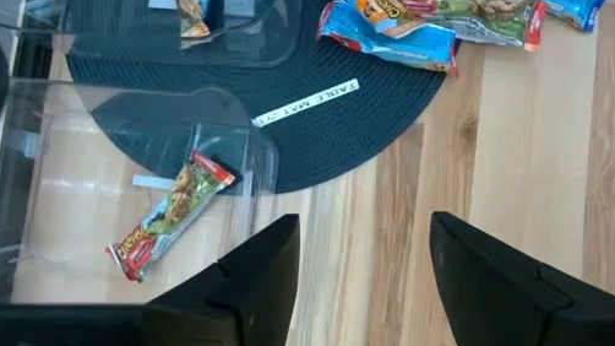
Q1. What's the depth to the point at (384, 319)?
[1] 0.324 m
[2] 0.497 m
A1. 1

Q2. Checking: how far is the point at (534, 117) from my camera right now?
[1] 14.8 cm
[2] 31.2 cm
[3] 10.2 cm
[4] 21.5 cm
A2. 2

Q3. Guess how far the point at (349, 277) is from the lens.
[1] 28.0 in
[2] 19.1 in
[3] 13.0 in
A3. 3

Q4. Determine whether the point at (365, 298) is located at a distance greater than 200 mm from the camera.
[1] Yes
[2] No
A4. 1

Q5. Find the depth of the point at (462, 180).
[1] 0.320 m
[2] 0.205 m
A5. 1

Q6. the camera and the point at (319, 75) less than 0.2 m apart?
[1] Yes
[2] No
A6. 2

